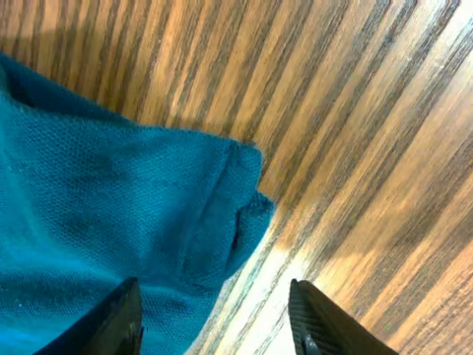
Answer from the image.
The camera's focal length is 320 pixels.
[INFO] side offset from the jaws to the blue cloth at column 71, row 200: left by 4.6cm
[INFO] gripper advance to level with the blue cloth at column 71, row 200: 1.3cm
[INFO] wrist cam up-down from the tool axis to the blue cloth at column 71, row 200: up by 2.4cm
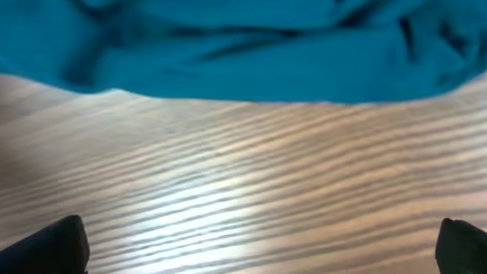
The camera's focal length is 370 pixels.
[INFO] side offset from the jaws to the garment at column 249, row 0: left by 1.3cm
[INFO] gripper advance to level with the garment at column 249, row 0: 13.7cm
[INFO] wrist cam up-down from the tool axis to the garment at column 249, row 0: up by 3.8cm
